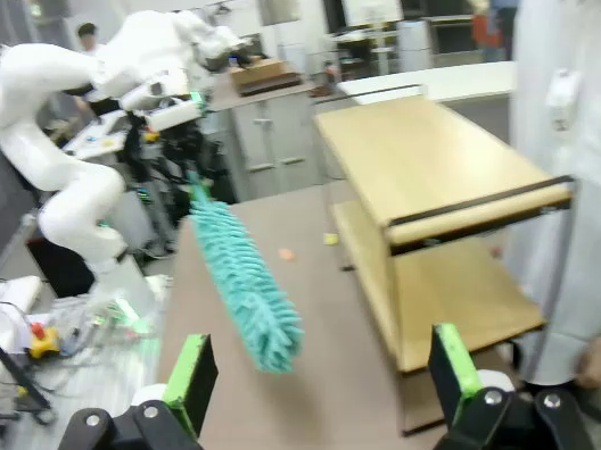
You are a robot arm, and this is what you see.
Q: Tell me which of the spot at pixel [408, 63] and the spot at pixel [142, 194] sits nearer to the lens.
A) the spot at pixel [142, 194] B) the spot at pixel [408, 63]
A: A) the spot at pixel [142, 194]
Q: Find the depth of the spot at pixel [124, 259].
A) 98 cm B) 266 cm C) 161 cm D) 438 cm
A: A) 98 cm
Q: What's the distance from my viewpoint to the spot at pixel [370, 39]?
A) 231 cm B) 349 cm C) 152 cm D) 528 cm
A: D) 528 cm
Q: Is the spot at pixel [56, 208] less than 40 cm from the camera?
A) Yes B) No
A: B) No
